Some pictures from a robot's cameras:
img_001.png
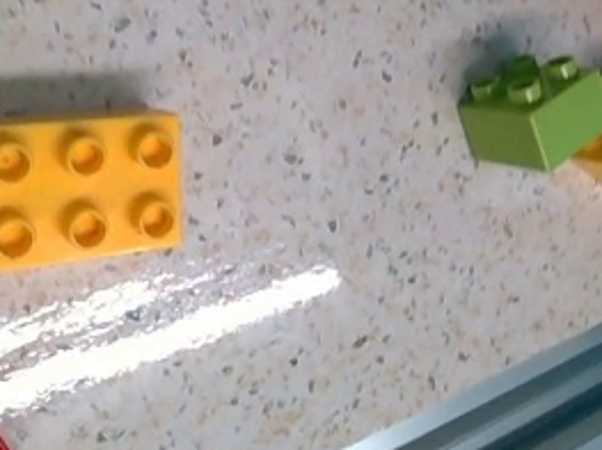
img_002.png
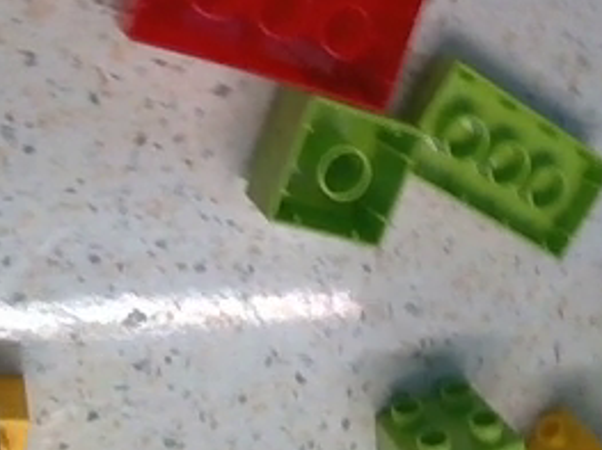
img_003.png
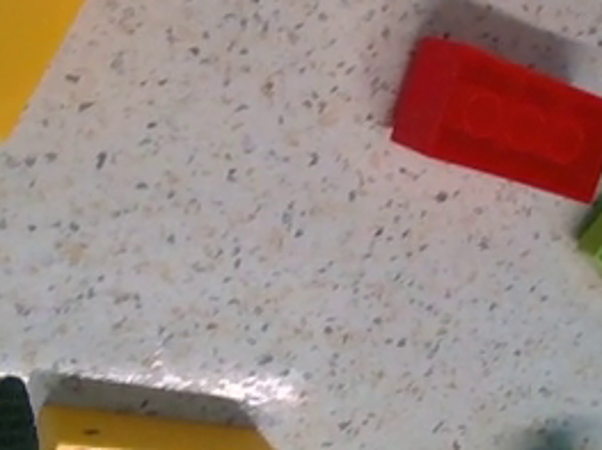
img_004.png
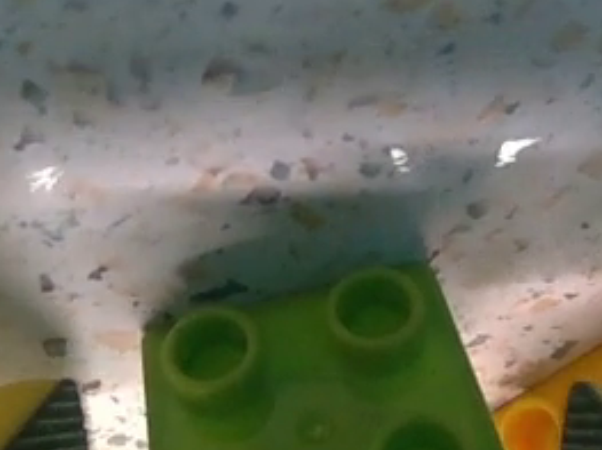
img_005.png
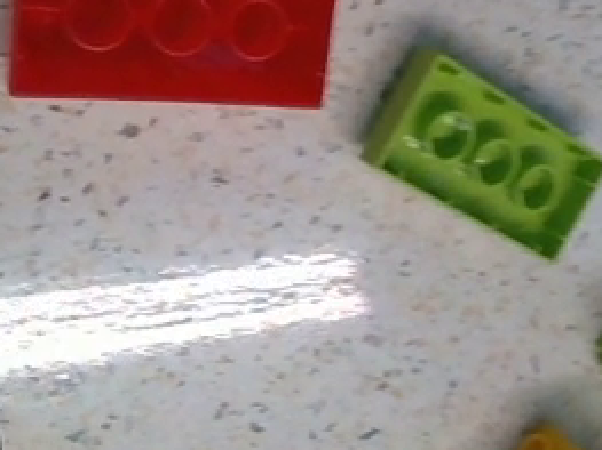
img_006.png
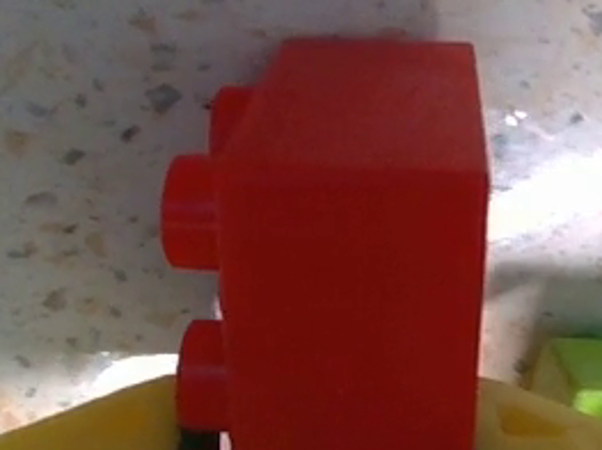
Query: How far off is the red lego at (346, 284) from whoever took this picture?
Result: Around 66 mm.
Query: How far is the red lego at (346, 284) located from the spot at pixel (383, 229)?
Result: Around 5 mm.
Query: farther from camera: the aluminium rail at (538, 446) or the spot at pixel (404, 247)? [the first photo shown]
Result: The aluminium rail at (538, 446).
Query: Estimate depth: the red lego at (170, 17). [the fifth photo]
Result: Around 170 mm.
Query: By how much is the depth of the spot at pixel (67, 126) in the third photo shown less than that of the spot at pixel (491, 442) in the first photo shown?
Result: 106 mm.
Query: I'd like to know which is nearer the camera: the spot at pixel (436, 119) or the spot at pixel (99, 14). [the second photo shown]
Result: The spot at pixel (99, 14).
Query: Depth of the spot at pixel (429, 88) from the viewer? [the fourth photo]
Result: Around 77 mm.
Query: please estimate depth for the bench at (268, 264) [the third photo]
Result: Around 251 mm.
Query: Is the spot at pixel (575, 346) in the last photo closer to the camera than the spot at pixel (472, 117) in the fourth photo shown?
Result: No.
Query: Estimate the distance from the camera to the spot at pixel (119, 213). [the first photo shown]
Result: Around 203 mm.
